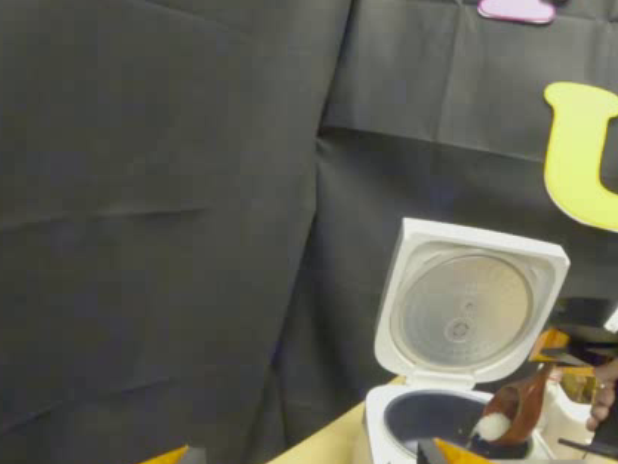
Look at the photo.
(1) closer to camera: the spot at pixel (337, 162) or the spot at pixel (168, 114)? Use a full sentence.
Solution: Between the spot at pixel (337, 162) and the spot at pixel (168, 114), the lens is nearest to the spot at pixel (168, 114).
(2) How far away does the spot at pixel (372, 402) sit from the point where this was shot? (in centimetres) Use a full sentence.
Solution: The estimated depth of the spot at pixel (372, 402) from the camera is 64.5 centimeters.
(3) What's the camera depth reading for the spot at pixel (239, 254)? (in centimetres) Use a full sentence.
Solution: From the viewpoint of this photo, the spot at pixel (239, 254) is 106.2 centimeters away.
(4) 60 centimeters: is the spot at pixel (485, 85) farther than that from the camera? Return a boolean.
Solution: true
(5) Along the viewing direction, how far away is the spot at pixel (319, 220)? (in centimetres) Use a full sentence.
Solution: The camera is separated from the spot at pixel (319, 220) by 127.5 centimeters.
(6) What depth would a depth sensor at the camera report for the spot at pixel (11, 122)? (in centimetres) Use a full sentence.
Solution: The estimated depth of the spot at pixel (11, 122) from the camera is 58.2 centimeters.
